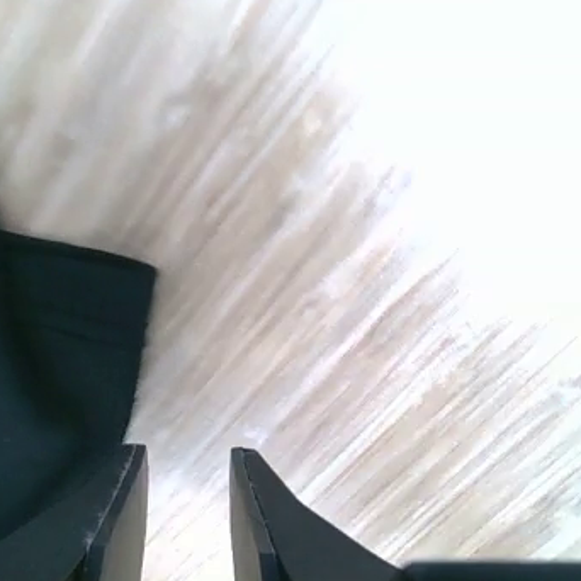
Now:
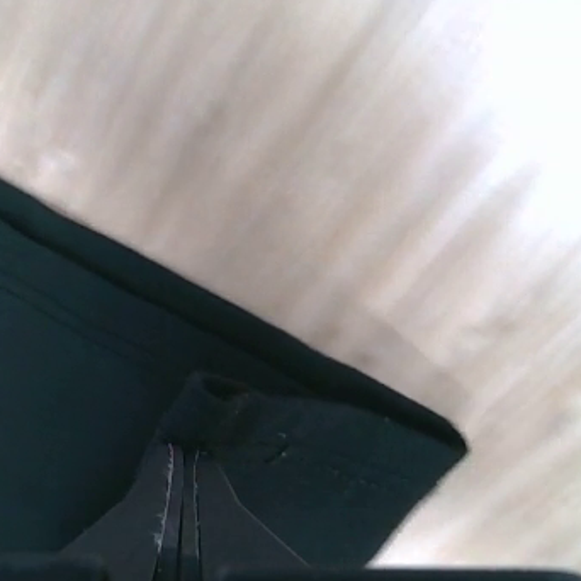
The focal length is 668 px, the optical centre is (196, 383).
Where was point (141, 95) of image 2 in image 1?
out of view
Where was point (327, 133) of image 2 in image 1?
out of view
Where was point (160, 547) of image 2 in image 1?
on the gripper
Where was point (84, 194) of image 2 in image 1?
out of view
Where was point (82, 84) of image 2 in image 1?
out of view
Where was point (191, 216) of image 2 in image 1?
out of view
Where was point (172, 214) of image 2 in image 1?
out of view
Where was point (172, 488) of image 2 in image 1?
on the gripper
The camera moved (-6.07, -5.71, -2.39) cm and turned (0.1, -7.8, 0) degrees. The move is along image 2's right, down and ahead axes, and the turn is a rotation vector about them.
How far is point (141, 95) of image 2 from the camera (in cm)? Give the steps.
Same point in image 1: out of view, so can't triangulate
Depth ≈ 17.6 cm
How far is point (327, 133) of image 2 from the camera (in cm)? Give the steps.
Same point in image 1: out of view, so can't triangulate
Depth ≈ 16.8 cm
